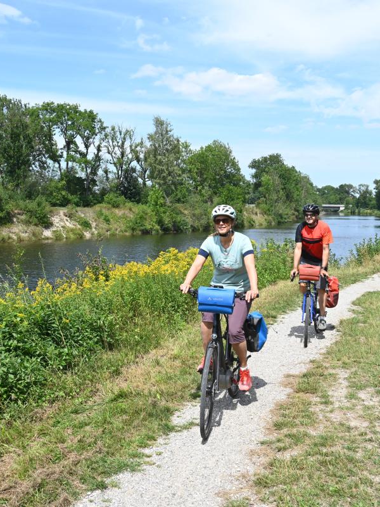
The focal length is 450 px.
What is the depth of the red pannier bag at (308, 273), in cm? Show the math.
Edge pixels: (298, 272), (320, 272)
True span ≈ 34.7 cm
Span in the image = 320 − 298 = 22 px
Depth = focal length × true span ÷ span in the image = 450 × 34.7 ÷ 22 = 709.8 cm
